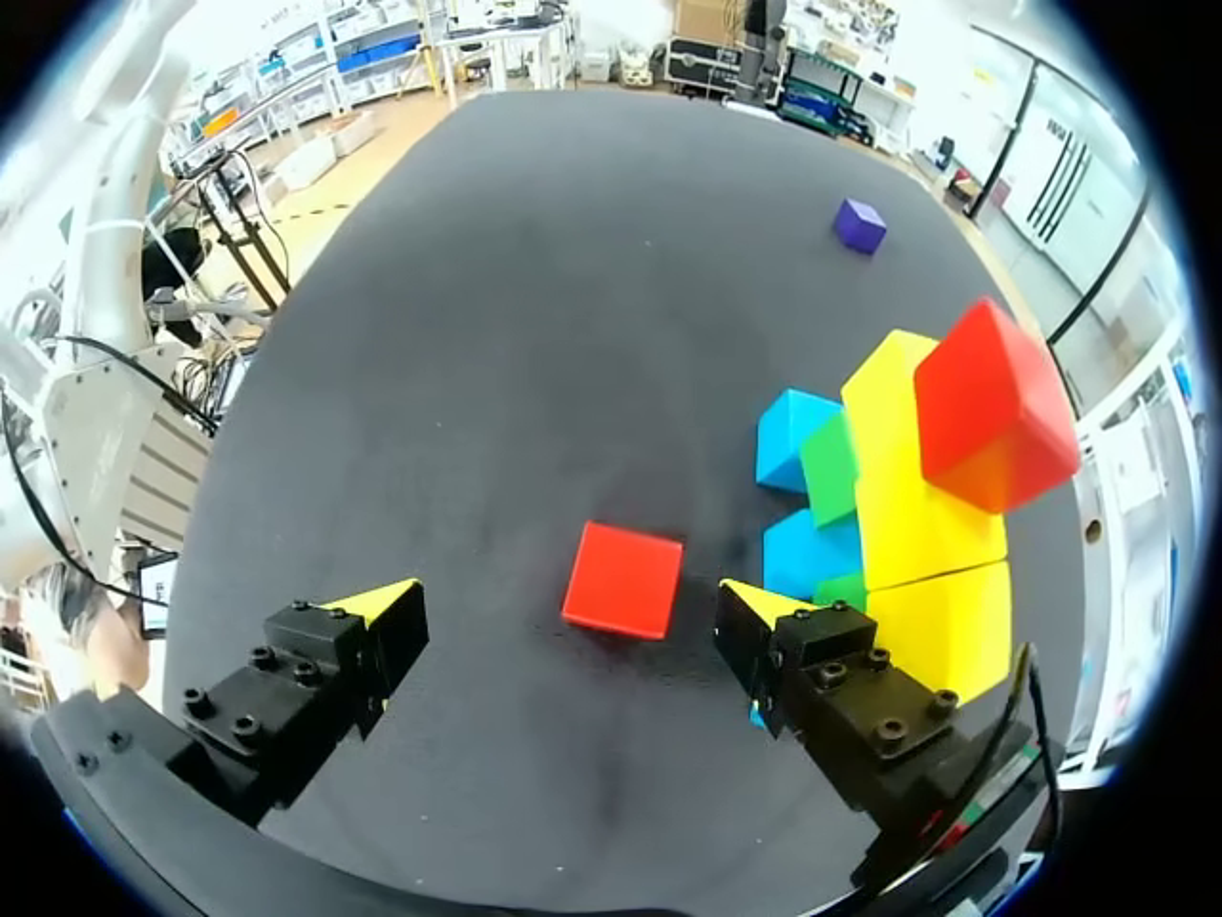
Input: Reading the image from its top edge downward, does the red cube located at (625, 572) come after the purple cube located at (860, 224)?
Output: Yes.
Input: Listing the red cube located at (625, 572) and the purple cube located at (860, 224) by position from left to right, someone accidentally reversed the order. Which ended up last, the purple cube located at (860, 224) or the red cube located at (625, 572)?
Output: The red cube.
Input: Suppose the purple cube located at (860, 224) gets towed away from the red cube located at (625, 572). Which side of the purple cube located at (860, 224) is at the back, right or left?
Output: Left.
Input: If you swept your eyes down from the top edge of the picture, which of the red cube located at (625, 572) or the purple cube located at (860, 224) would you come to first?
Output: The purple cube.
